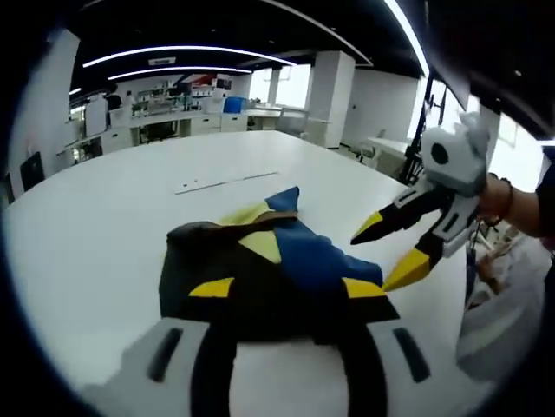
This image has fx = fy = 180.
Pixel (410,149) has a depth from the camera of 0.74m.
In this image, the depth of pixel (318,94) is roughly 3.94m.
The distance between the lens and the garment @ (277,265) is 0.17m.
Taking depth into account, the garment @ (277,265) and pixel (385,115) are 5.18m apart.
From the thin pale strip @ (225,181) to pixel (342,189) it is 0.31m.
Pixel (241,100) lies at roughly 2.26m from the camera.
